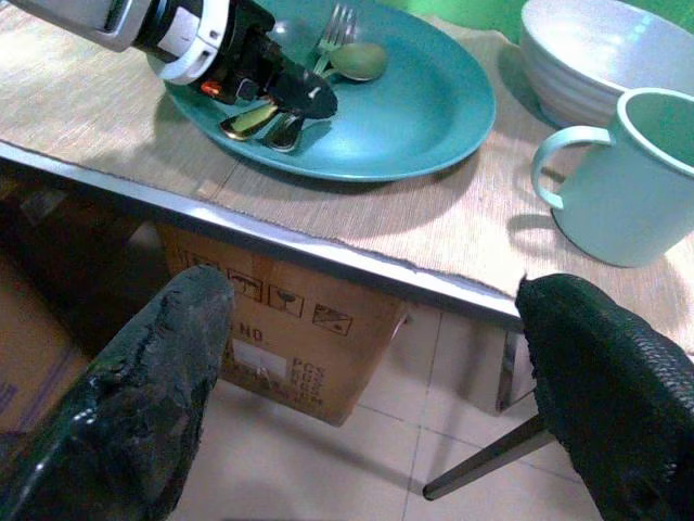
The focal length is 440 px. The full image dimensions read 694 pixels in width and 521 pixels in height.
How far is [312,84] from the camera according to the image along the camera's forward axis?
273 millimetres

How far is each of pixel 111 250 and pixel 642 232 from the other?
0.90 meters

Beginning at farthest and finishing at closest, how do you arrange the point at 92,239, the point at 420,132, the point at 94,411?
the point at 92,239 > the point at 420,132 > the point at 94,411

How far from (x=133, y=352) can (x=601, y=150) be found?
0.872ft

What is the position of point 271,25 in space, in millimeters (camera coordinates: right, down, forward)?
(-41, -133, 250)

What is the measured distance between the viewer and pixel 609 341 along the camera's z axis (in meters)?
0.07

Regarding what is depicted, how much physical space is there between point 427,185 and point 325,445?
674mm

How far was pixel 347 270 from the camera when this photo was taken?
0.827 ft

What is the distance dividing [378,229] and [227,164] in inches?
4.16

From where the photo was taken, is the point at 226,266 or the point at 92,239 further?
the point at 92,239

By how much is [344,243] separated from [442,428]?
2.330 ft

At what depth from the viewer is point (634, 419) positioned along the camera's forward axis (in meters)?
0.06

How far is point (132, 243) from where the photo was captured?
37.78 inches

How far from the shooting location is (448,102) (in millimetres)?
328

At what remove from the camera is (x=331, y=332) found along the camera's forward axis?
22.66 inches

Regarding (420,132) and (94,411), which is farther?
(420,132)

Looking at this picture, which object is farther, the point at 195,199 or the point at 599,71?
the point at 599,71

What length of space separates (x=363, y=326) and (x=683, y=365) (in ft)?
1.56

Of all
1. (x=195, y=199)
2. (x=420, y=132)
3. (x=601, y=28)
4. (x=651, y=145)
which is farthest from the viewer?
(x=601, y=28)

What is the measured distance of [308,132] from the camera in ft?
0.99

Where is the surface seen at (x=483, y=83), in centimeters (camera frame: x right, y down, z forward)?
(10.4, -12.9, 32.1)

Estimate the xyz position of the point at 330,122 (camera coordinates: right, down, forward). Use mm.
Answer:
(-10, -97, 315)

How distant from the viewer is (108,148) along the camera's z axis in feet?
0.90
